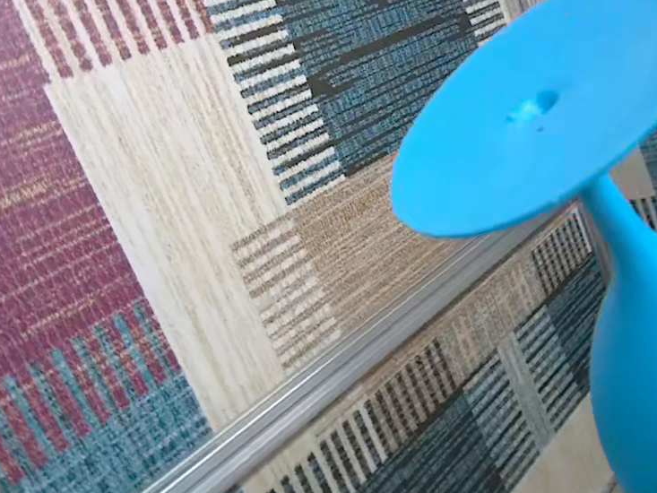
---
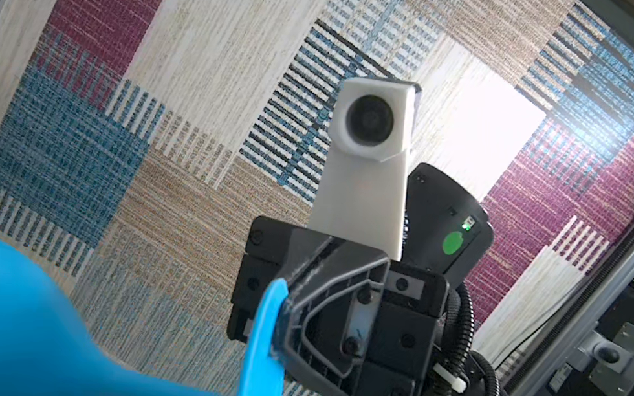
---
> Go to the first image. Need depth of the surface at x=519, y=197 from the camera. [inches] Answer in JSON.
{"value_in": 4.1}
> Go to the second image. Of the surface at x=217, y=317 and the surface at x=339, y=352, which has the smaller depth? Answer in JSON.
{"value": "surface at x=339, y=352"}
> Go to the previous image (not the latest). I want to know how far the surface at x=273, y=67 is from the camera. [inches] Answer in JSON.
{"value_in": 21.8}
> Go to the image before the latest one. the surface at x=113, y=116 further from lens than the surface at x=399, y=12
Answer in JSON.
{"value": false}
